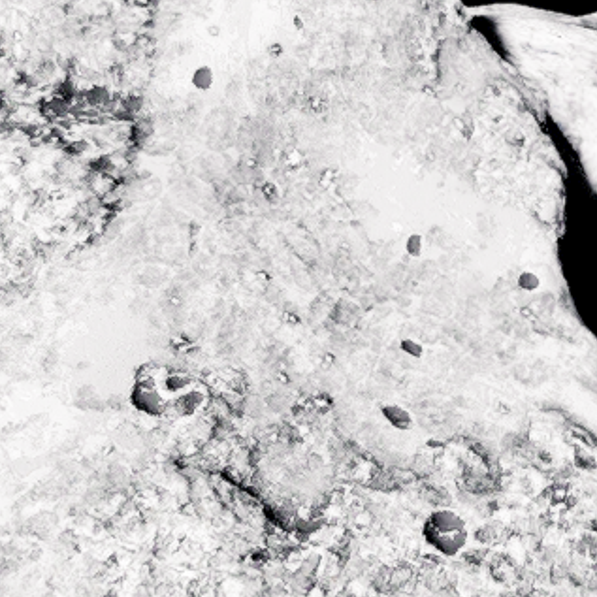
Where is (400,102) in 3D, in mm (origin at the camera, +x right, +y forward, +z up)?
(385, 2222, 718)

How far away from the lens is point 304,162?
2.17m

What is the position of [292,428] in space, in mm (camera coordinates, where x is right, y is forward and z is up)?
(-8, 1651, -359)

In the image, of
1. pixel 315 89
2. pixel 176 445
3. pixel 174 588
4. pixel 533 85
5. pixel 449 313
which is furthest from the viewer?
pixel 533 85

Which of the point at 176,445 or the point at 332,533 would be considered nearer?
the point at 332,533

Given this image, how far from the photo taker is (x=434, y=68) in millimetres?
2274

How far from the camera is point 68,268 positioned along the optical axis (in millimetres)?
1864

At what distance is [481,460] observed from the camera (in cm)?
157

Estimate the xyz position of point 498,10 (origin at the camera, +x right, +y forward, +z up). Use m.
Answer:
(1.30, 3.84, 1.85)

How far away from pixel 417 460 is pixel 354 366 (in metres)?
0.36

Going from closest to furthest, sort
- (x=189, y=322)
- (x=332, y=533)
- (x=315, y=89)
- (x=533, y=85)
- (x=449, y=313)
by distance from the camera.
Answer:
(x=332, y=533)
(x=189, y=322)
(x=449, y=313)
(x=315, y=89)
(x=533, y=85)

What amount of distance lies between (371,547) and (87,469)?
2.28 feet

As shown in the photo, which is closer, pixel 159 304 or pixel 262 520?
pixel 262 520

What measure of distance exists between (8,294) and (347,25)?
4.70 ft

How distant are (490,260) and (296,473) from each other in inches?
40.8

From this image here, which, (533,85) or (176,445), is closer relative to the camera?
(176,445)

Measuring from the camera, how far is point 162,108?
218cm

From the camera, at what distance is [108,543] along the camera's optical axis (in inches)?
53.8

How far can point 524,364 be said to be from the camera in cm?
185

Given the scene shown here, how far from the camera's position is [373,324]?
1.95 m

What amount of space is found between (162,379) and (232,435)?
9.4 inches

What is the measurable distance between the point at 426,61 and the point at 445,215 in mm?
615

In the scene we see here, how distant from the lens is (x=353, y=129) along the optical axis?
2.20 metres
